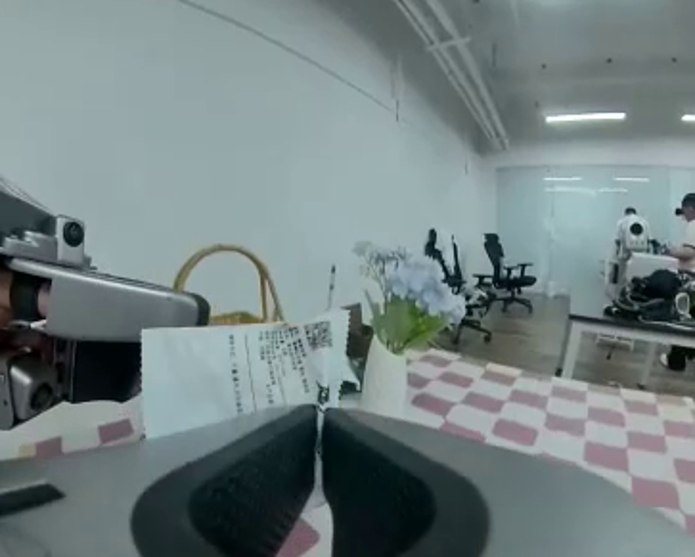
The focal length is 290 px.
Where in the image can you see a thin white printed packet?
(242,368)

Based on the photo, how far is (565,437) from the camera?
1.423ft

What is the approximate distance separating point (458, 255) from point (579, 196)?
7.586 feet

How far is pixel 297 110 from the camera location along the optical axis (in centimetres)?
138.9

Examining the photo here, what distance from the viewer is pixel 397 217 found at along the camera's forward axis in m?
2.34

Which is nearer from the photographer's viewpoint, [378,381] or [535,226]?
[378,381]

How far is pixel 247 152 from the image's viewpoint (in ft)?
3.94

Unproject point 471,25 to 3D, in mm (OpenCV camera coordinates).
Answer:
(1484, -2830, 2484)

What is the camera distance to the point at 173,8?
77.2cm

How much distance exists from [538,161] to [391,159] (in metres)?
3.51

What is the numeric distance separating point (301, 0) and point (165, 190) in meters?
1.43

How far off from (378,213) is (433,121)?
5.115ft

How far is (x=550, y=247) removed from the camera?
13.666ft

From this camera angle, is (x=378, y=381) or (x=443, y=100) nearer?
(x=378, y=381)

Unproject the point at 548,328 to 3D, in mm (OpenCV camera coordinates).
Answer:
(2249, 574, 2902)

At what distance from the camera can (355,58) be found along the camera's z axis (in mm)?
1707

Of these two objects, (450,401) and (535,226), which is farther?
(535,226)

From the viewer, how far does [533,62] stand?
9.898 ft
